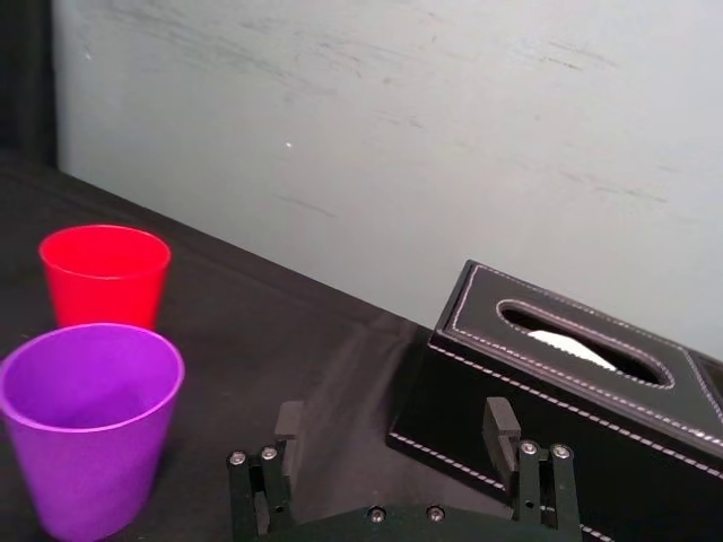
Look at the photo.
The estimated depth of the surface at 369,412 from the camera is 314 mm.
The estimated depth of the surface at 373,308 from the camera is 433 mm.
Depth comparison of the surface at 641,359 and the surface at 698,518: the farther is the surface at 641,359.
